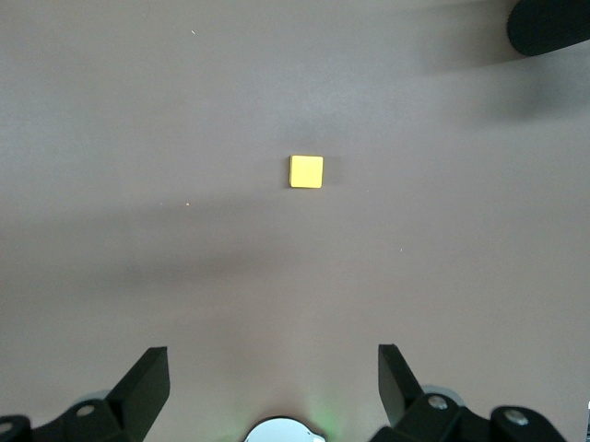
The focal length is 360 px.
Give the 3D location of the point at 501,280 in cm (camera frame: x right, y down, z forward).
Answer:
(39.4, 11.2, 68.4)

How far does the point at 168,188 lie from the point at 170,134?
90mm

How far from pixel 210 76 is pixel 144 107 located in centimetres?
11.9

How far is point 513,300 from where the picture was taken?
69.5 cm

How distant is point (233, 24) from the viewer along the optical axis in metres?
0.56

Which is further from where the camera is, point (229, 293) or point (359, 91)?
point (229, 293)

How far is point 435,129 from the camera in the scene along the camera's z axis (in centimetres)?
61.2

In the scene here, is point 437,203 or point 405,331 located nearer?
point 437,203

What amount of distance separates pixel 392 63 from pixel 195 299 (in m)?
0.54

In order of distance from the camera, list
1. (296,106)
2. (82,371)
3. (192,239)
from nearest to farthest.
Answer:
(296,106) < (192,239) < (82,371)

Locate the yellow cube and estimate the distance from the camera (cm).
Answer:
(306,171), 57.5 cm

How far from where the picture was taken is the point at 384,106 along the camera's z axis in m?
0.60

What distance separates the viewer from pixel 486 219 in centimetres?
65.4

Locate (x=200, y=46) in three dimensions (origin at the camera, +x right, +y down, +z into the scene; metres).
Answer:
(-0.153, -0.279, 0.562)

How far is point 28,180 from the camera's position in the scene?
1.940ft

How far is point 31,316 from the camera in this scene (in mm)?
645

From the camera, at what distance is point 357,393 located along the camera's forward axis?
72.3 centimetres

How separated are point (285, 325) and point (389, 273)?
220 millimetres
